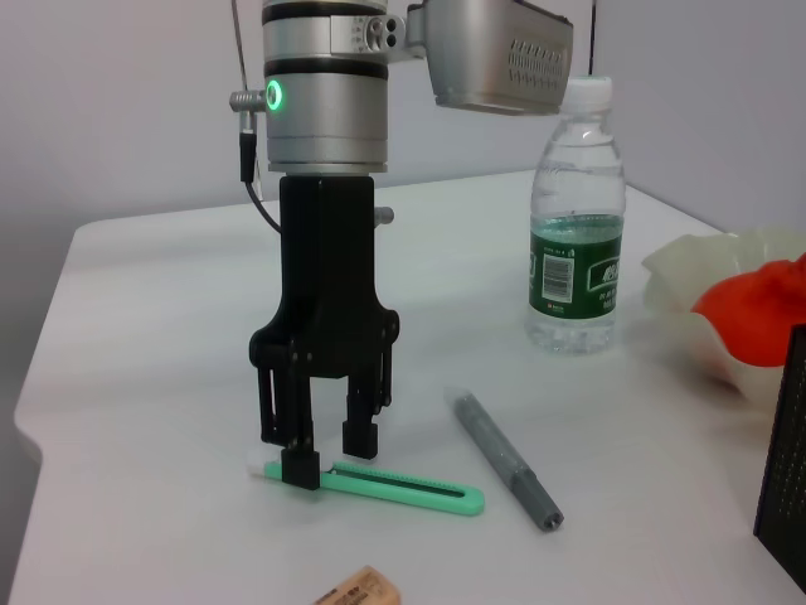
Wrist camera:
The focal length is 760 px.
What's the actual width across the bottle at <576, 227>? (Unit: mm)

59

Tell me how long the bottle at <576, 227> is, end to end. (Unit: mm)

180

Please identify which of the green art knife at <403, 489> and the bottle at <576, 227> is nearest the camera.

green art knife

